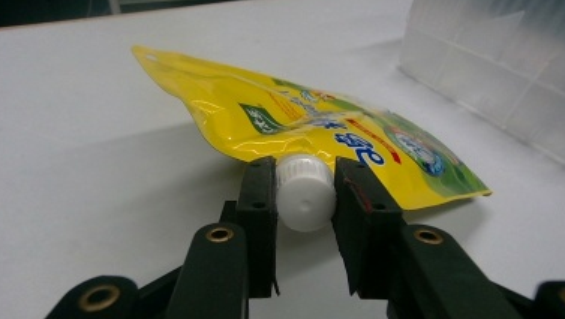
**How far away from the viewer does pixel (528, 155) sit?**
28.4 cm.

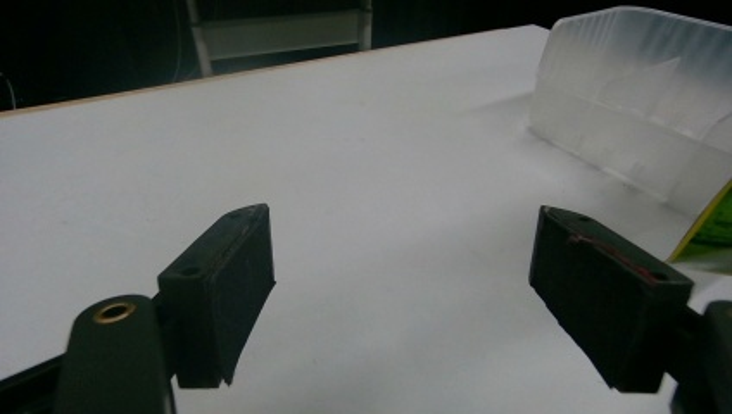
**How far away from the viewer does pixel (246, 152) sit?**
30.8 cm.

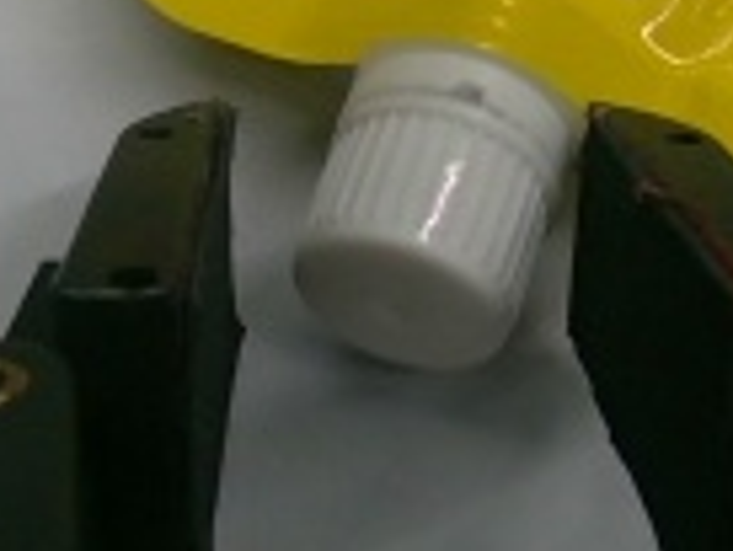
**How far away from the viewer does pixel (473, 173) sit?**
9.6 cm.

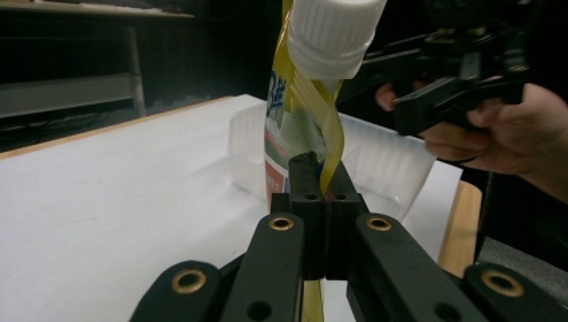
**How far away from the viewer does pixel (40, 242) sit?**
27.1 cm.

